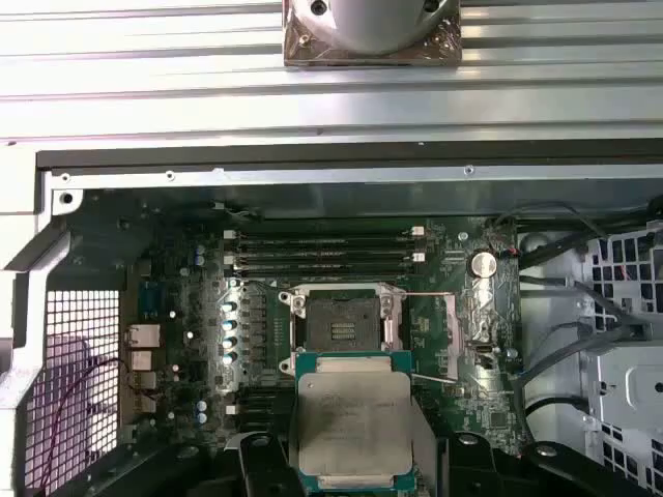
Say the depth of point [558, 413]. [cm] 33.5 centimeters
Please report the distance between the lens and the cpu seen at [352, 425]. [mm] 155 millimeters
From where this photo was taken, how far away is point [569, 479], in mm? 95 millimeters
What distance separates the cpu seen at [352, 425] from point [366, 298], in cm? 17.7 centimeters
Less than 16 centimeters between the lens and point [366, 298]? No
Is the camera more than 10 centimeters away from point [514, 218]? Yes
